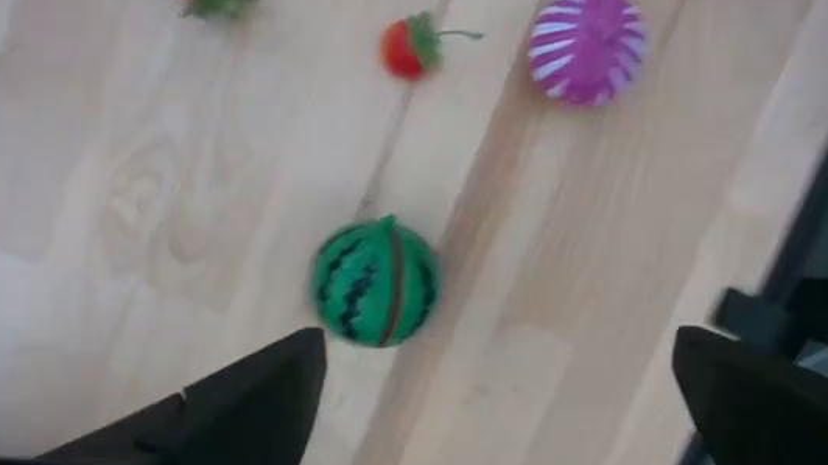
[INFO] remaining stroke from the gripper tips to the green striped melon: 11cm
[INFO] L/R of the green striped melon w.r.t. gripper: Left
